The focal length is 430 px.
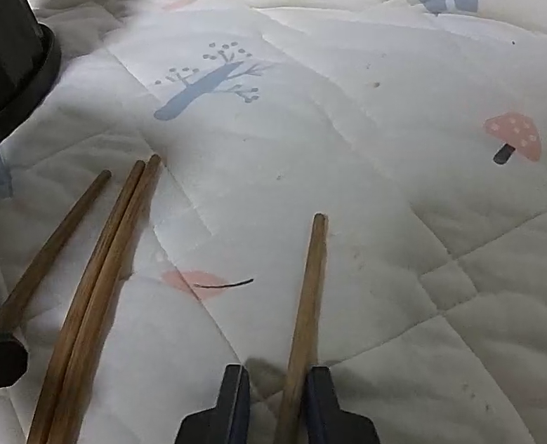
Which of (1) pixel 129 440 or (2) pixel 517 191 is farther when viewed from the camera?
(2) pixel 517 191

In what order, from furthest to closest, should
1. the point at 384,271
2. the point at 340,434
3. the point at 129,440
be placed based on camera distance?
the point at 384,271 → the point at 129,440 → the point at 340,434

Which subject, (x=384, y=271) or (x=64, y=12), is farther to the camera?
(x=64, y=12)

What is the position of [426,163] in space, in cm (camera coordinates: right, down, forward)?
(5.9, -2.4, 16.0)

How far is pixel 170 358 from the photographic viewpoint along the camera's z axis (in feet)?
0.422

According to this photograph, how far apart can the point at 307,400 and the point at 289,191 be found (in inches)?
3.03

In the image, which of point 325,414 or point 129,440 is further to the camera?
point 129,440

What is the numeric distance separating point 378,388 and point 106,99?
17.6 centimetres

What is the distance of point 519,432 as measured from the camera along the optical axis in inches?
4.17

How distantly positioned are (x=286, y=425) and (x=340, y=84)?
0.141m

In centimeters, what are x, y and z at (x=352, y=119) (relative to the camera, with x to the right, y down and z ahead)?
(3.2, -4.3, 17.3)

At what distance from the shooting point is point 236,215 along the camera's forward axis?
6.07 inches

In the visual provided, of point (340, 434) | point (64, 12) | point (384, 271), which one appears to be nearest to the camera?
point (340, 434)

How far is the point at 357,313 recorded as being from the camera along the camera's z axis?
0.434 ft

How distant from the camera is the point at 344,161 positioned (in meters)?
0.162

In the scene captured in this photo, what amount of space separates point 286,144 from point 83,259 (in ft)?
0.294

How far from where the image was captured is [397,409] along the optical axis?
0.378ft

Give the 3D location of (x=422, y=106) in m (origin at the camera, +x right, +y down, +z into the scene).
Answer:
(0.063, -0.050, 0.173)

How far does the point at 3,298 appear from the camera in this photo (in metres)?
0.145

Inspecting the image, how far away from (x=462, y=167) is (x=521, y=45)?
0.324 feet

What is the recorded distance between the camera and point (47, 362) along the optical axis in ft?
0.427

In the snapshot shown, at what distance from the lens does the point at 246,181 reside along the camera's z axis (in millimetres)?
161

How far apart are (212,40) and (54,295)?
5.80 inches
